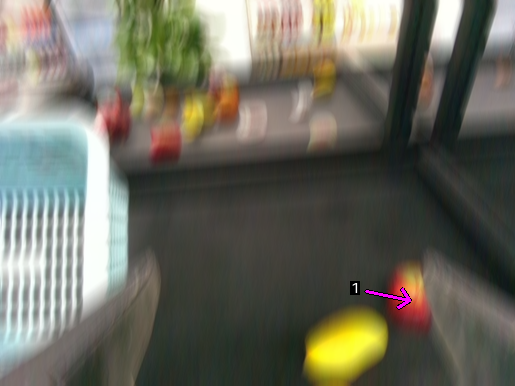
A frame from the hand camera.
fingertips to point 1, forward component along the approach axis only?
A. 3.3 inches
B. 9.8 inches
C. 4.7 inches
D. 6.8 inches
B
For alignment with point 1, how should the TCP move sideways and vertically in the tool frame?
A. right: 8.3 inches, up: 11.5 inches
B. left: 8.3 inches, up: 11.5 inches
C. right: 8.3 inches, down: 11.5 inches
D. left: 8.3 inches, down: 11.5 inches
C
